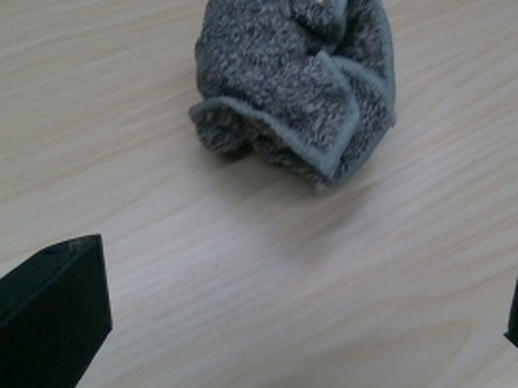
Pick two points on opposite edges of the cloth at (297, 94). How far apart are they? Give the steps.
Physical span ≈ 8.9 cm
Edge pixels: (201, 94), (394, 94)
Span in the image = 394 - 201 = 193 px
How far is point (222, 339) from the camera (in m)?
0.18
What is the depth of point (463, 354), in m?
0.18
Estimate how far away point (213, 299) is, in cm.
19.1
